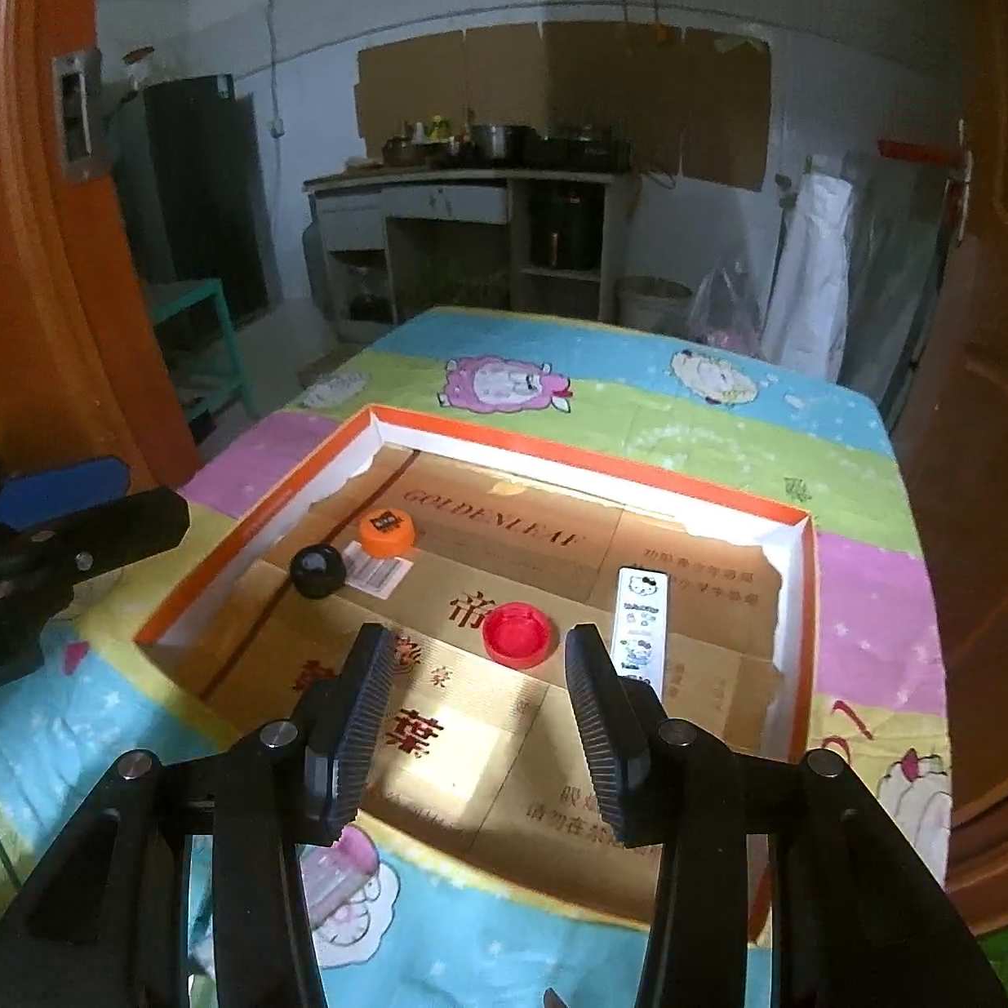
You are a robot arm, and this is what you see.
Q: Using pixel coordinates with the origin at the top-left corner, does the red cap @ (517, 633) have a larger x value than the black cap @ (319, 570)?
A: yes
Q: After the wrist spins the camera 360 degrees about its viewing axis, where does the black cap @ (319, 570) appear, right or left?
A: left
